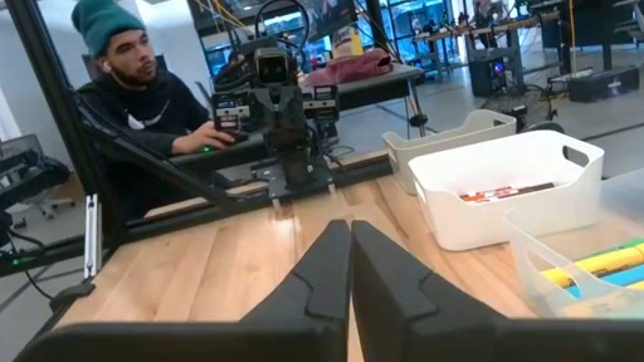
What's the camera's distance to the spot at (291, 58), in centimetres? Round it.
~60 cm
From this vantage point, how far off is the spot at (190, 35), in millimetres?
~4878 mm
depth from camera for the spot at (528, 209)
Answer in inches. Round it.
~18 in
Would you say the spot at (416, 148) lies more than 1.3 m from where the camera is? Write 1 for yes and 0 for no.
0
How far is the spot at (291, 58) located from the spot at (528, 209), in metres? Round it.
~0.37 m
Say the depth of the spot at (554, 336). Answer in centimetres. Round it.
~4 cm
